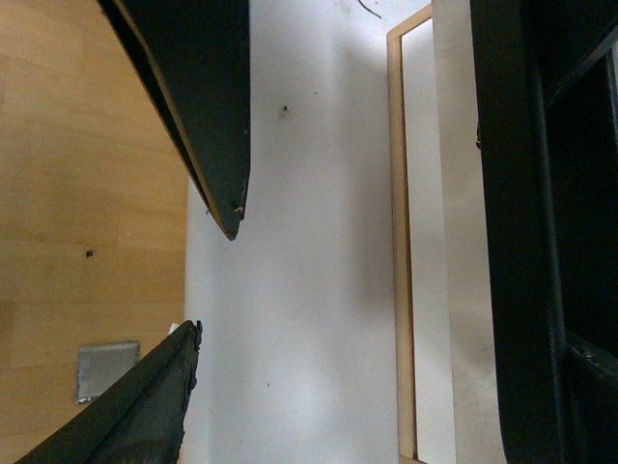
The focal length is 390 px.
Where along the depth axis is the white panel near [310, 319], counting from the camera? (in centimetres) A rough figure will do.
25

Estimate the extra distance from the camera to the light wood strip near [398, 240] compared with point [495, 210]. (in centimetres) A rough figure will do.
22

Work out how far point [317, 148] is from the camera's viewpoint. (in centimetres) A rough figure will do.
27

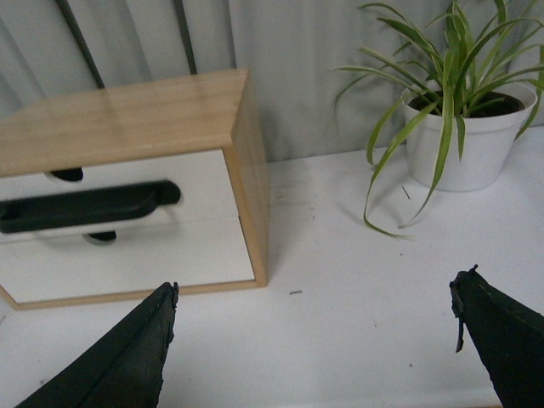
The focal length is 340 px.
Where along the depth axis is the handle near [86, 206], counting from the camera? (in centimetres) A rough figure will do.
33

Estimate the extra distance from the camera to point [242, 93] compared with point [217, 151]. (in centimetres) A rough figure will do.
10

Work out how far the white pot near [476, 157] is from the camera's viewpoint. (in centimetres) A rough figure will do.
49

